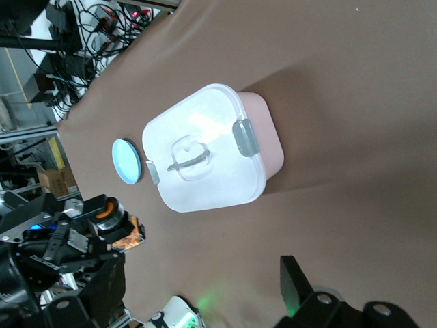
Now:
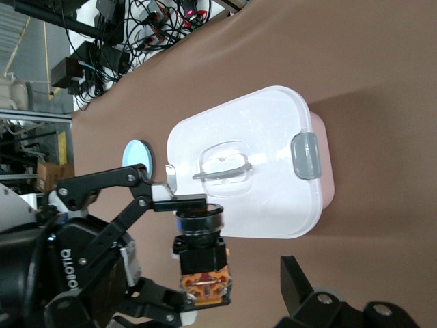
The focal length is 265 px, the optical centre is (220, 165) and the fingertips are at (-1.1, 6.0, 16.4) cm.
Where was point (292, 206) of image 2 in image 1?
[244, 178]
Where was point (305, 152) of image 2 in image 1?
[243, 136]
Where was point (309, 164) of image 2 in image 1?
[248, 144]
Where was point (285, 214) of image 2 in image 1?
[241, 185]
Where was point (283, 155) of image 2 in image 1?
[230, 140]
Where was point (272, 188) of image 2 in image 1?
[227, 167]
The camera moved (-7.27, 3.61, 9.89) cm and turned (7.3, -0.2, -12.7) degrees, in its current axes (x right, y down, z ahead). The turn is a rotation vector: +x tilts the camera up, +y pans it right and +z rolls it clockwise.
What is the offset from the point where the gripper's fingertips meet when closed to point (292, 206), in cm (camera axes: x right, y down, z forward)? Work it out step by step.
Match in image 1: (244, 178)
Lens distortion: small
With the camera's turn undone = (244, 178) rotated by (-7.3, 0.2, 12.7) degrees = (238, 217)
Shift in x = 238 − 292 = -54 px
Pixels from centre = 238 − 220 = 18 px
Depth = (focal length × move right − pixels from centre × move ahead) / shift = (265 × (-7.27) − 18 × 9.89) / (-54) = (-1926.55 − 178.02) / (-54) = -2104.57 / (-54) = 39.0 cm
Right of the camera ≈ 10.7 cm
Down from the camera ≈ 6.2 cm
Offset = (right, down, depth) − fingertips = (10.7, 6.2, 39.0) − (-1.1, 6.0, 16.4) = (11.8, 0.2, 22.6) cm
Between the fingers? no
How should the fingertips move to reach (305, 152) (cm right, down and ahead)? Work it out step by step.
Match in image 1: (243, 136)
Lens distortion: small
With the camera's turn undone = (243, 136) rotated by (-7.3, 0.2, 12.7) degrees = (246, 175)
Shift in x = 246 − 305 = -59 px
Pixels from centre = 246 − 220 = 26 px
Depth = (focal length × move right − pixels from centre × move ahead) / shift = (265 × (-7.27) − 26 × 9.89) / (-59) = (-1926.55 − 257.14) / (-59) = -2183.69 / (-59) = 37.0 cm
Right of the camera ≈ 12.0 cm
Down from the camera ≈ -1.7 cm
Offset = (right, down, depth) − fingertips = (12.0, -1.7, 37.0) − (-1.1, 6.0, 16.4) = (13.1, -7.7, 20.6) cm
Between the fingers? no
